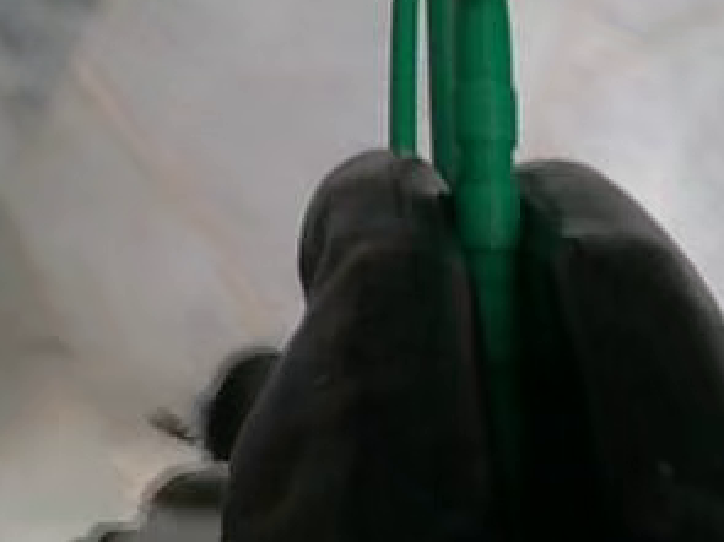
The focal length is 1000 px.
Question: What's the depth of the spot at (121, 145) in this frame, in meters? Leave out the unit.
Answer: 0.610

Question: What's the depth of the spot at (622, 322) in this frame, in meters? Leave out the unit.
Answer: 0.066

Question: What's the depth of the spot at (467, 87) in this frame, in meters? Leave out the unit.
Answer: 0.080

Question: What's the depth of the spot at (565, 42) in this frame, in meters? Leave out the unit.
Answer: 0.628

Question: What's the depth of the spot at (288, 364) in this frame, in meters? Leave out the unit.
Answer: 0.068

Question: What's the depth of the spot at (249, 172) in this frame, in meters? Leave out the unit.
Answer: 0.619

